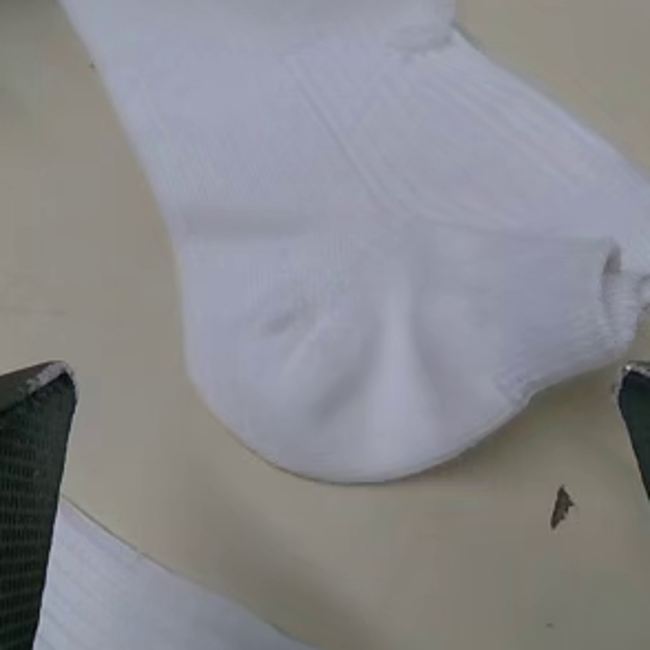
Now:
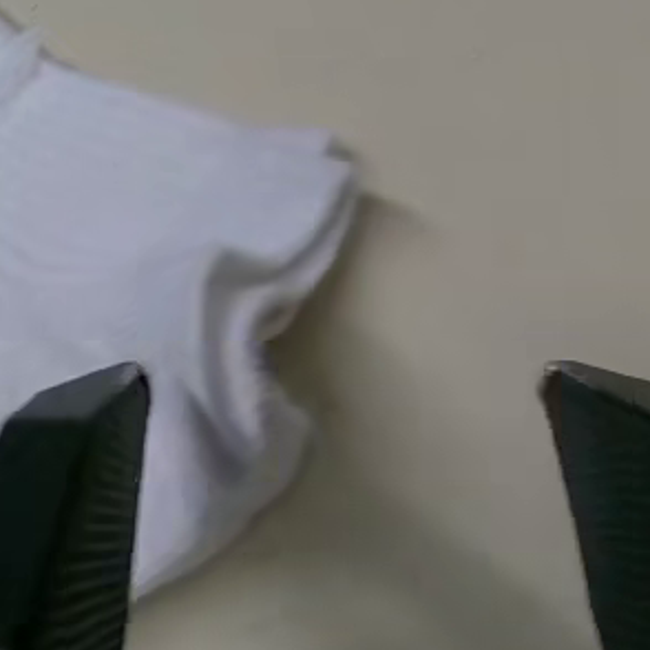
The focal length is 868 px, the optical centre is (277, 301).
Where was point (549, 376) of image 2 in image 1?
on the gripper
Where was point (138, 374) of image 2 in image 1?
on the gripper
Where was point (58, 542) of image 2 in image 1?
on the gripper
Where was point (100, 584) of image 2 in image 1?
on the gripper
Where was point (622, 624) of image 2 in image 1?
on the gripper
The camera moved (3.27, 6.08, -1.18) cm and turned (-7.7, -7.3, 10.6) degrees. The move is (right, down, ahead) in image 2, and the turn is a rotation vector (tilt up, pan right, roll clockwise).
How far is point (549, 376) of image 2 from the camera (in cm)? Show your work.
In image 1: it moves with the camera, so can't triangulate
Estimated depth ≈ 10.5 cm
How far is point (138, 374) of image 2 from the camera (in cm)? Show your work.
In image 1: it moves with the camera, so can't triangulate
Estimated depth ≈ 9.7 cm
